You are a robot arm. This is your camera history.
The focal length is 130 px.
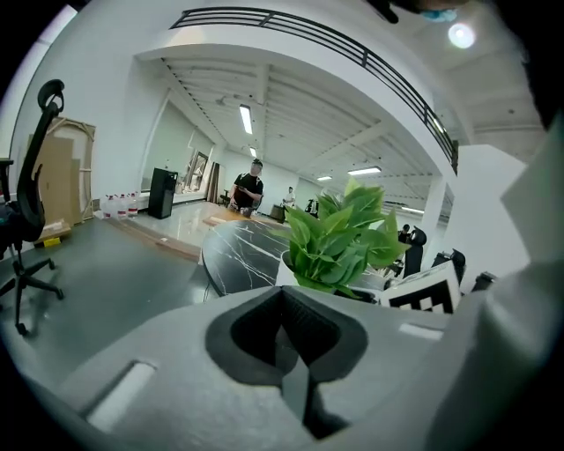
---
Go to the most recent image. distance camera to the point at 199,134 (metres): 3.55
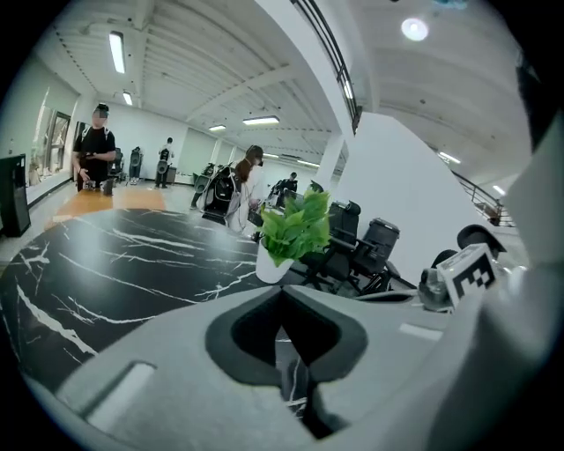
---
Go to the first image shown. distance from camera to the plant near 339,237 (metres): 0.19
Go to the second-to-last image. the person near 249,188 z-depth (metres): 2.19
